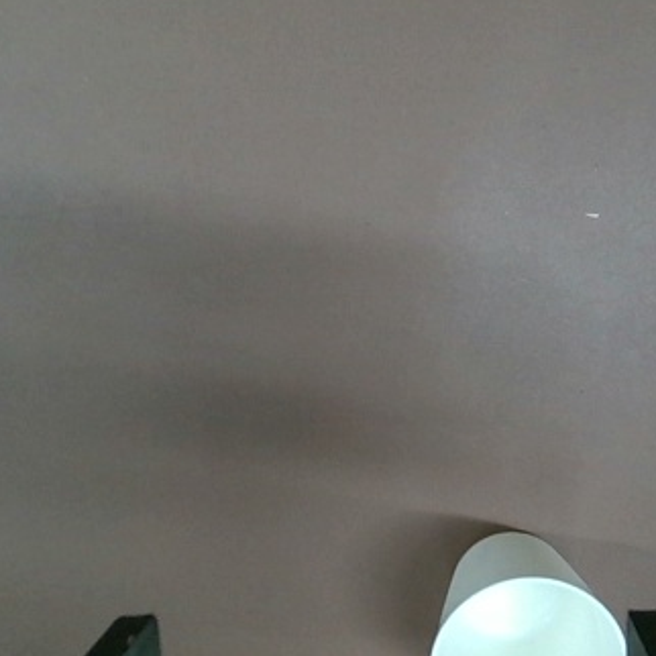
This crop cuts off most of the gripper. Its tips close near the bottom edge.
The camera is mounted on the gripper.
Q1. Which way is the cup seen at (528, 652) from the gripper, left or right?
A1. right

Q2. Relative to the claw's center line in the wrist camera, how far up or down is the cup seen at (528, 652)?
A2. down: 11.0 cm

